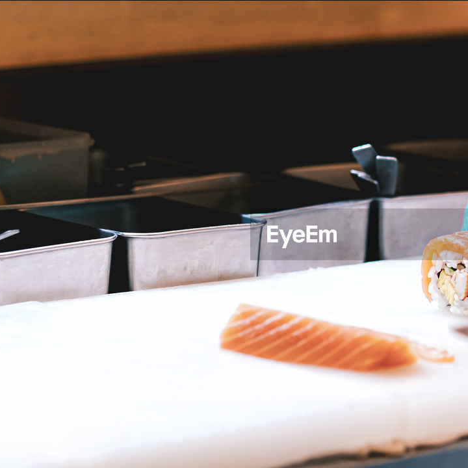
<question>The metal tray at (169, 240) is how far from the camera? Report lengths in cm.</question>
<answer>75.4</answer>
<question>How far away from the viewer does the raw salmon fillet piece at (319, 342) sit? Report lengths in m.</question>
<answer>0.654</answer>
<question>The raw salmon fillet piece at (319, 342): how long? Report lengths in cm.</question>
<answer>12.2</answer>
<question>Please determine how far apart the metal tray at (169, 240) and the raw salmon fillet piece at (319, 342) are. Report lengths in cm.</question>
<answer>14.8</answer>
